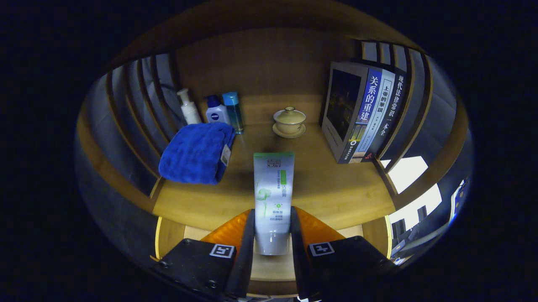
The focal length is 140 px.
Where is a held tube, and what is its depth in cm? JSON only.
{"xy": [273, 196], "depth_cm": 12.3}
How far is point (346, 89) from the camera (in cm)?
22.3
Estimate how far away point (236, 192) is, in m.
0.262
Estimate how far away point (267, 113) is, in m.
0.415
